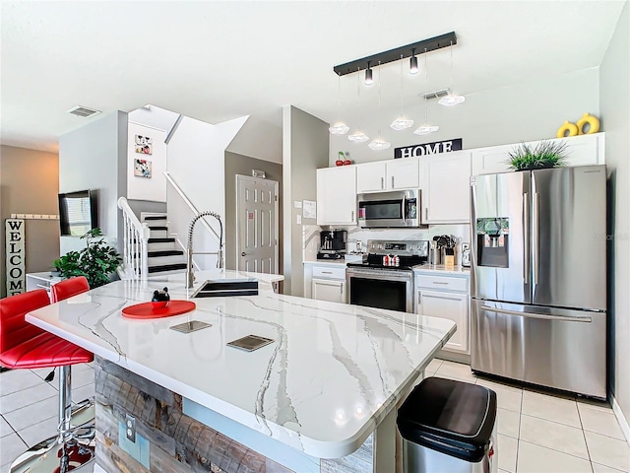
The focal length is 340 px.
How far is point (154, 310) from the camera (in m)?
1.673
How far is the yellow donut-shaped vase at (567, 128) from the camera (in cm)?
313.2
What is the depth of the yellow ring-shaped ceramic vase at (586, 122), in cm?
305.3
